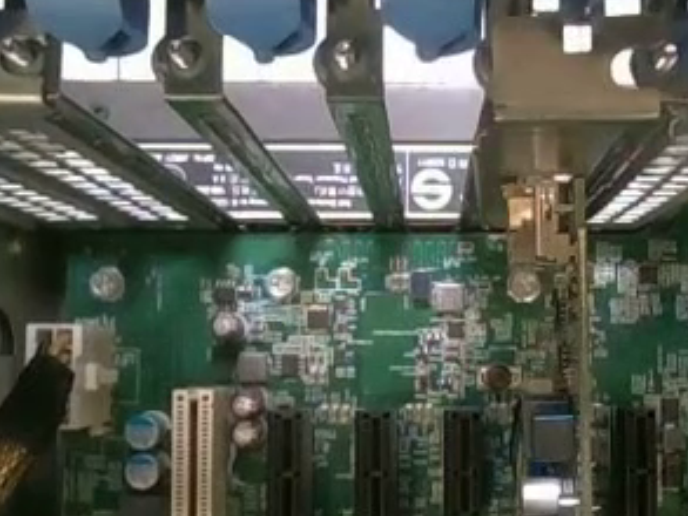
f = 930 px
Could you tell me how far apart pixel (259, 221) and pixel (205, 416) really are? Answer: Somewhere around 4.7 cm.
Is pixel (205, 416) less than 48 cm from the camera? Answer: Yes.
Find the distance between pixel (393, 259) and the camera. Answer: Looks like 22.8 cm.
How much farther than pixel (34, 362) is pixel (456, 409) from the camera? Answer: Close to 3.4 cm.
